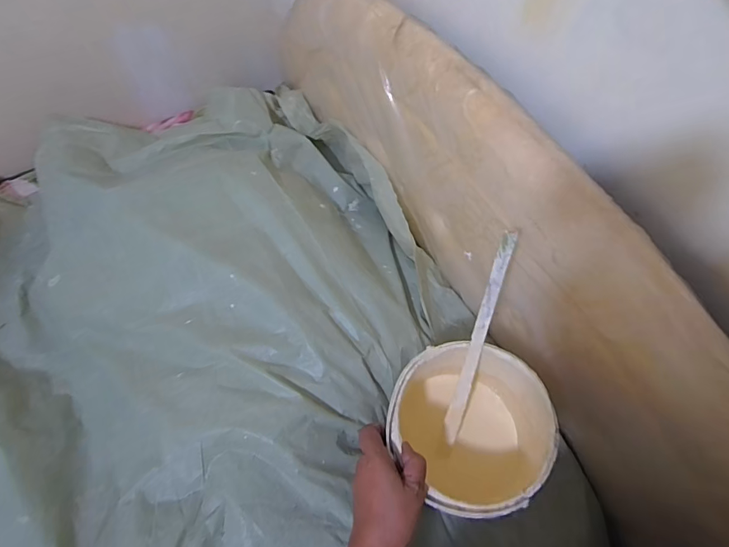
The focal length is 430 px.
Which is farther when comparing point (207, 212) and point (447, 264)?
point (447, 264)

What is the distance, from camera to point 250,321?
1.947 feet

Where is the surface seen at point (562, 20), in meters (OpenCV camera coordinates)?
(0.206, -0.265, 0.448)

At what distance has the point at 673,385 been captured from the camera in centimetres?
40.7

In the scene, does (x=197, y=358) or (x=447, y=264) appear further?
(x=447, y=264)

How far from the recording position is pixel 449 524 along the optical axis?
0.559m

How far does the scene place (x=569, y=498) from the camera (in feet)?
1.953

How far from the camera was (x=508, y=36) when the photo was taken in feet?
1.715

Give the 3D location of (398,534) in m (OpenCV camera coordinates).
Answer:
(0.031, 0.239, 0.391)

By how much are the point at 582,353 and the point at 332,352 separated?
1.029ft

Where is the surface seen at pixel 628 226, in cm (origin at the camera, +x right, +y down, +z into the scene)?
(25.9, -4.6, 42.2)

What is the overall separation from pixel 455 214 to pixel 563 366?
0.255 m

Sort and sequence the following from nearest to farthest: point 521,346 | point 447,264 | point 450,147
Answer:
point 450,147, point 521,346, point 447,264

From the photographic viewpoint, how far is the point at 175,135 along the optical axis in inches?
33.76

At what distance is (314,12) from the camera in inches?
29.89

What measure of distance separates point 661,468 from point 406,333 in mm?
336

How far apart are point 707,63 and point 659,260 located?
17.0 centimetres

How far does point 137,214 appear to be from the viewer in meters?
0.677

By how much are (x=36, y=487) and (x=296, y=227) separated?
0.467m

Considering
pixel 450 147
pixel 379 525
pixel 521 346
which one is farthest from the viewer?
pixel 521 346

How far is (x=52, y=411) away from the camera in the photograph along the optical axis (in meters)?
0.568

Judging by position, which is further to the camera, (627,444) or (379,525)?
(627,444)

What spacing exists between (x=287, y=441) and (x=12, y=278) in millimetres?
640
